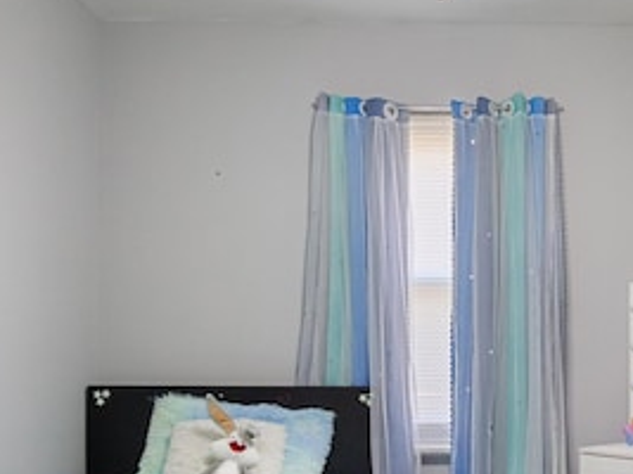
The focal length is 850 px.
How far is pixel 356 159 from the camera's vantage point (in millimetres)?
3463

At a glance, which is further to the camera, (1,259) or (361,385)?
(361,385)

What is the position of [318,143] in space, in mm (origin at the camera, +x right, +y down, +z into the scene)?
(23, -368, 3501)

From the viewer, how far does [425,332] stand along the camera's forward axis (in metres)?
3.45

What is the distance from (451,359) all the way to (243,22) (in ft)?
5.24

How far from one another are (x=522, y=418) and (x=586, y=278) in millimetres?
634

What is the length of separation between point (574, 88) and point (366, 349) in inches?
53.6

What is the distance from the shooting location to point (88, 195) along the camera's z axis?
139 inches

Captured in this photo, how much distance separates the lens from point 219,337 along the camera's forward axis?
11.6 feet

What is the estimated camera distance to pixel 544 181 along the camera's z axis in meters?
3.33

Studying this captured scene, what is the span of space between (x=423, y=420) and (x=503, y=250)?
0.77 m

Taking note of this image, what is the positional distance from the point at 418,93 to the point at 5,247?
163cm

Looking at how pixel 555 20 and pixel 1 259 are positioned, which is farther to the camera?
pixel 555 20

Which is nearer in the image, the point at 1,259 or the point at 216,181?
the point at 1,259

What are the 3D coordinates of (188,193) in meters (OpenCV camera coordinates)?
(-0.49, -0.17, 3.61)

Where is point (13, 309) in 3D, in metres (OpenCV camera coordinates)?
(-0.92, 0.24, 2.86)

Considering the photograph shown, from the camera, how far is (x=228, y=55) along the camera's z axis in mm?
3636

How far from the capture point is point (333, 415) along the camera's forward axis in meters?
3.25

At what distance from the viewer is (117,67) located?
3701 millimetres

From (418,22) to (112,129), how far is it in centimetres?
130

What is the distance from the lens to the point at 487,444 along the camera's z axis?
3.22 m
